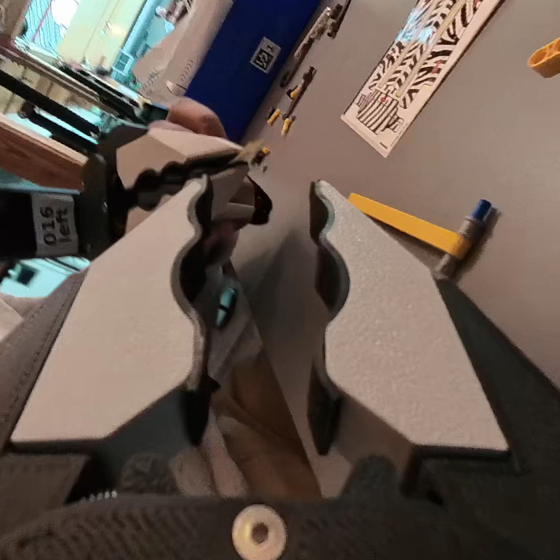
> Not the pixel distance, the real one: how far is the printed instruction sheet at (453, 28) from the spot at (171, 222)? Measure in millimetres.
~226 mm
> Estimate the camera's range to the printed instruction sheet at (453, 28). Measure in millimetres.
Close to 243 mm.
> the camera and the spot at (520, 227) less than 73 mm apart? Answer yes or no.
No.
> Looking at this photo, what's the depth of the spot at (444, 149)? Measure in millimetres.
About 213 mm.
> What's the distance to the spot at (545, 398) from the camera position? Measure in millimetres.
I'd say 74 mm.
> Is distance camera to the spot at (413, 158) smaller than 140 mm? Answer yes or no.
No.
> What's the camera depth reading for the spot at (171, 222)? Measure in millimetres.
The depth is 107 mm.
